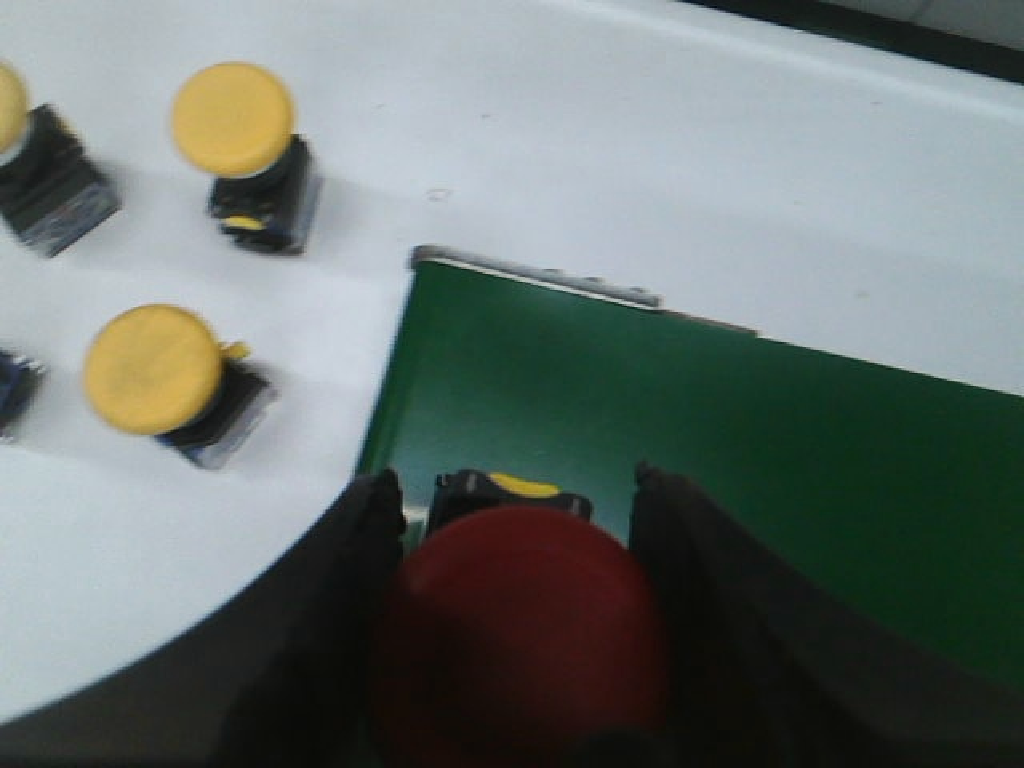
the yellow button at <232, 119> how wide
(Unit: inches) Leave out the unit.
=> 1.4
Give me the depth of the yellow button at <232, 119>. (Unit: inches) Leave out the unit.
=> 9.7
